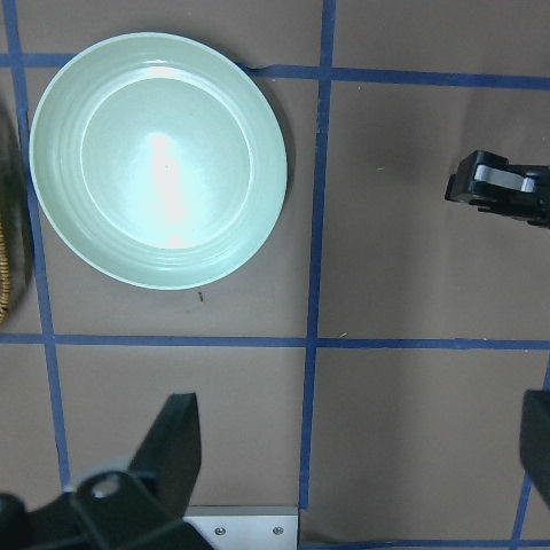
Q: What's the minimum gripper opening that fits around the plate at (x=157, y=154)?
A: 19.5 cm
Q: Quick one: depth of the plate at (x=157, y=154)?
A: 43.1 cm
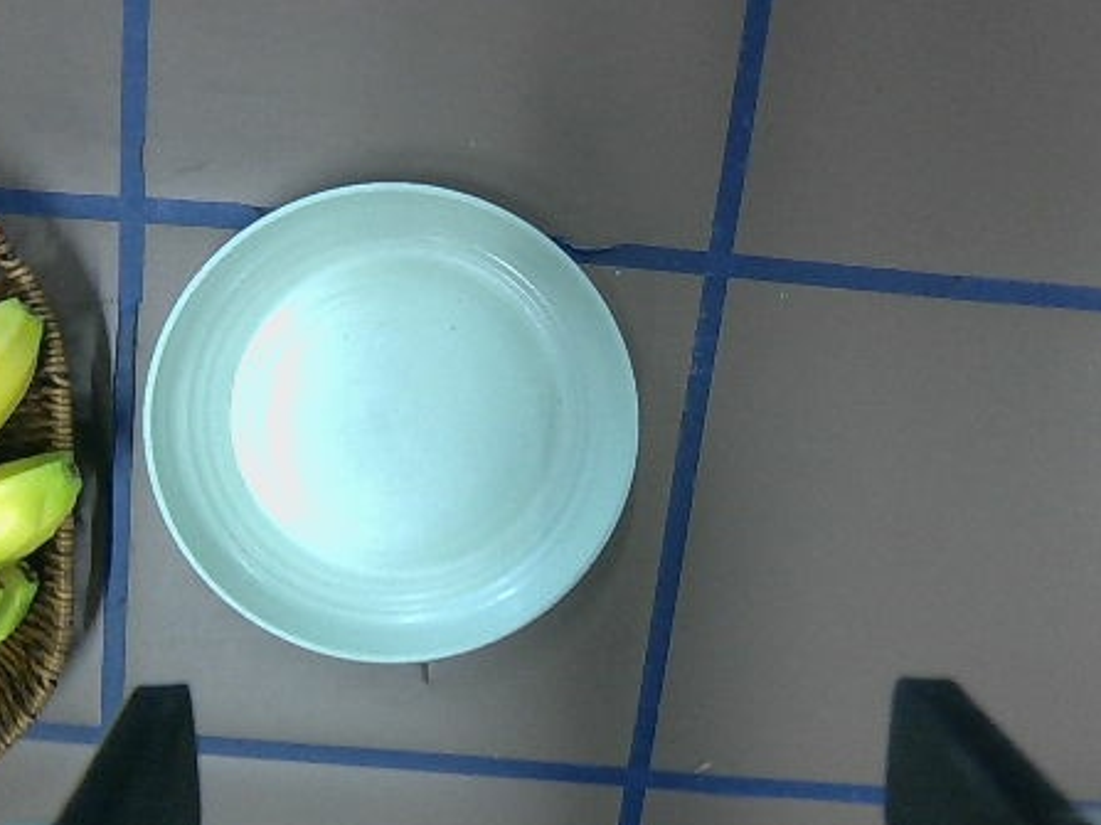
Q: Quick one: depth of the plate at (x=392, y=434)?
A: 48.0 cm
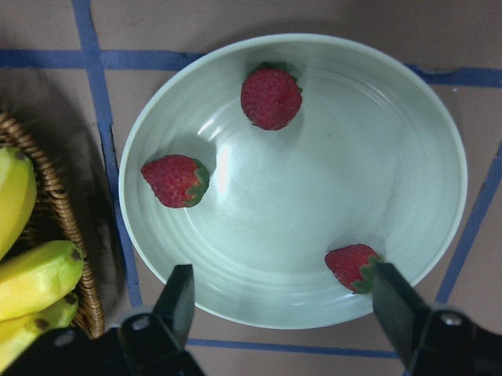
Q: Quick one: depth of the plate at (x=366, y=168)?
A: 21.6 cm
